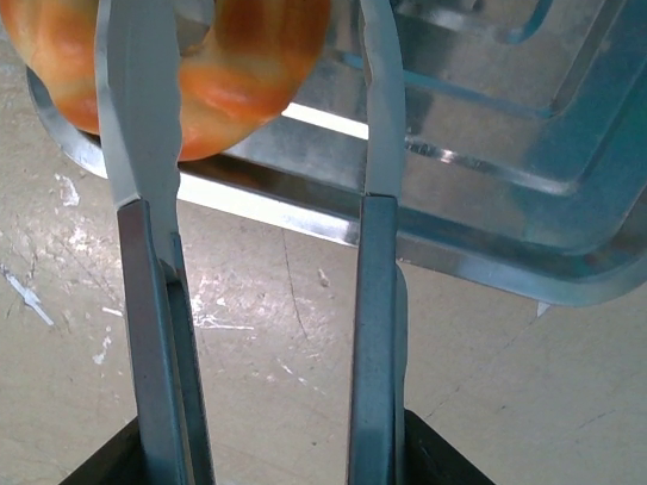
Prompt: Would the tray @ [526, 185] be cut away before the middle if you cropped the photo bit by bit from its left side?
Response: No

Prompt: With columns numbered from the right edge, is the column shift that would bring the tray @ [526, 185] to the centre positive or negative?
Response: Positive

